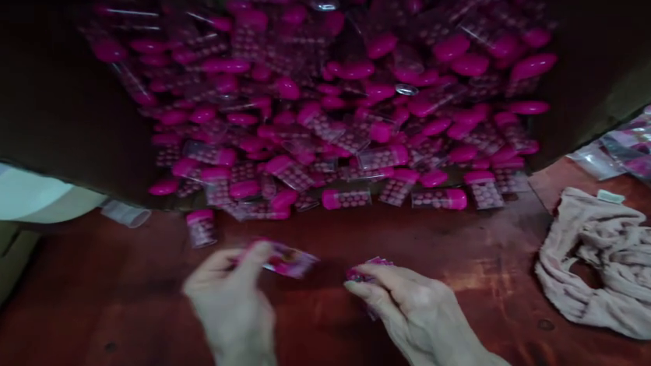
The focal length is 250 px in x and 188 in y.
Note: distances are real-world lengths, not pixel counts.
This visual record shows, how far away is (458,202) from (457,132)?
0.392 ft

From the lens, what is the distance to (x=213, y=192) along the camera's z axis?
358 millimetres

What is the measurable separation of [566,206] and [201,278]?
0.420m

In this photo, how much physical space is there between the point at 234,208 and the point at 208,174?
75mm

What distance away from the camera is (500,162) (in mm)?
314

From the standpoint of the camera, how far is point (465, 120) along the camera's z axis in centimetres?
29.6

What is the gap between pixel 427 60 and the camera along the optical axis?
30.0 centimetres

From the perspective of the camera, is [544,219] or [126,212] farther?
[126,212]

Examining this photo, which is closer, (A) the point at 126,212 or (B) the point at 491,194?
(B) the point at 491,194

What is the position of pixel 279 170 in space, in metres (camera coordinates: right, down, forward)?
(-0.062, -0.023, 0.338)

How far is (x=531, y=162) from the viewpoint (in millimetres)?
305

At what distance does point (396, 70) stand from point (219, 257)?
32.3 cm

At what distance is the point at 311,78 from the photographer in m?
0.349

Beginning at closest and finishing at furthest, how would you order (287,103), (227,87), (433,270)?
1. (433,270)
2. (227,87)
3. (287,103)

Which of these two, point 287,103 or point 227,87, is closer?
point 227,87

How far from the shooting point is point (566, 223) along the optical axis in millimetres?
277

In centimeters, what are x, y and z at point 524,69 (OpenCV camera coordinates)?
(21.5, -16.3, 25.2)

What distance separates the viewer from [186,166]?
14.59 inches

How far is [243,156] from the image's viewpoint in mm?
388

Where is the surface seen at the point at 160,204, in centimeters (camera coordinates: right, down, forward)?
(-24.0, 4.1, 37.6)

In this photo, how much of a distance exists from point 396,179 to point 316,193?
0.382 ft

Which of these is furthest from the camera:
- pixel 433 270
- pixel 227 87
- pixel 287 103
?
pixel 287 103

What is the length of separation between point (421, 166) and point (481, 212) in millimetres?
113
